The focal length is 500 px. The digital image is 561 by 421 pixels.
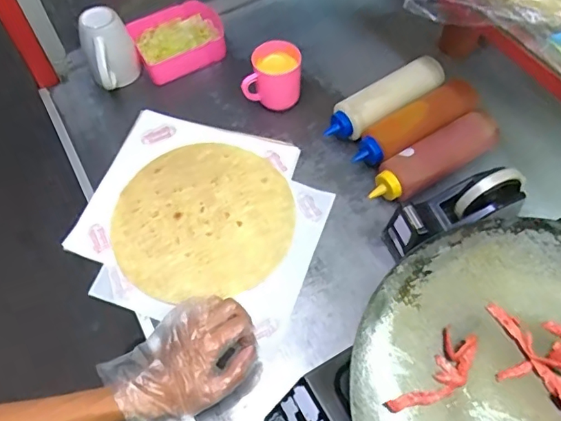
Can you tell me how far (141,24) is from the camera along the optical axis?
0.876 metres

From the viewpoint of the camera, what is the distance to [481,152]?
0.689 meters

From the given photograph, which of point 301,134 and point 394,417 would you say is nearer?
point 394,417

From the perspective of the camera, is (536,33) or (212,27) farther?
(212,27)

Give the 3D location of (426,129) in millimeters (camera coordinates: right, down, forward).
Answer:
(206, -115, 709)

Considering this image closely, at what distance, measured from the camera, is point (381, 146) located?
2.264 feet

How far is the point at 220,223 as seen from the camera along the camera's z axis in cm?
67.9

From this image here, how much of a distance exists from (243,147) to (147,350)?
33.4 centimetres

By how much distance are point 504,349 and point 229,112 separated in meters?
0.534

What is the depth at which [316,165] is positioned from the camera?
0.736 meters

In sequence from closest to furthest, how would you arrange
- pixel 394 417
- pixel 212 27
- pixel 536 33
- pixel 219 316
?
pixel 394 417, pixel 536 33, pixel 219 316, pixel 212 27

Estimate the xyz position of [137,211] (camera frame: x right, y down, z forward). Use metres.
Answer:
(-0.197, 0.001, 0.690)

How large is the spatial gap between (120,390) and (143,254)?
19.8cm

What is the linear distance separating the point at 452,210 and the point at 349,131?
0.203 m

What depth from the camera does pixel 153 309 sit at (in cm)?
62.6

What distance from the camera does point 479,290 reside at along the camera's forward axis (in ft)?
1.527

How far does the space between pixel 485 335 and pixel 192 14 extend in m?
0.738

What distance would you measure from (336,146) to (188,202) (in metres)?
0.238

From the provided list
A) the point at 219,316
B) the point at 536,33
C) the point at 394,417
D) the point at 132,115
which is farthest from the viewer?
the point at 132,115

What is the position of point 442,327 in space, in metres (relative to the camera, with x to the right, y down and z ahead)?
(0.144, 0.104, 0.446)

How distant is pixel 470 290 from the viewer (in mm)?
465

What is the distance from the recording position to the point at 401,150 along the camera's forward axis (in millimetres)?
694

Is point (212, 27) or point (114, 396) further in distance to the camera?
point (212, 27)
